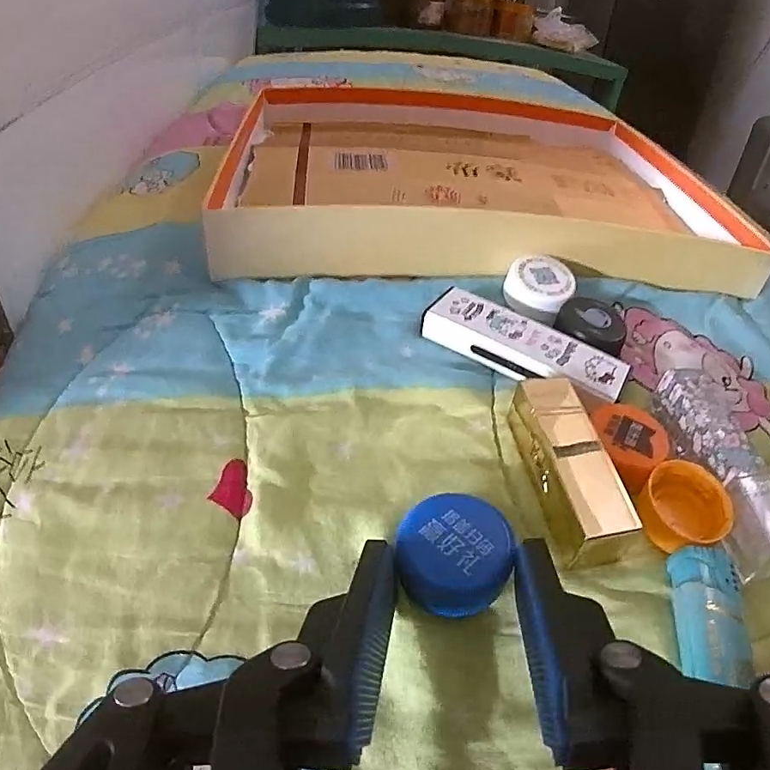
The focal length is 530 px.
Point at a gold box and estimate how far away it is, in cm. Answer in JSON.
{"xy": [590, 514], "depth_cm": 13.6}
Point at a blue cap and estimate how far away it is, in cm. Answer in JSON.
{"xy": [456, 548], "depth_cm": 11.8}
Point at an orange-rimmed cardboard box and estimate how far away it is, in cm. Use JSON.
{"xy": [342, 181], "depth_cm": 27.1}
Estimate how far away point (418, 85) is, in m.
0.507
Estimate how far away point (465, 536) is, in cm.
12.0
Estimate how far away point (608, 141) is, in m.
0.405
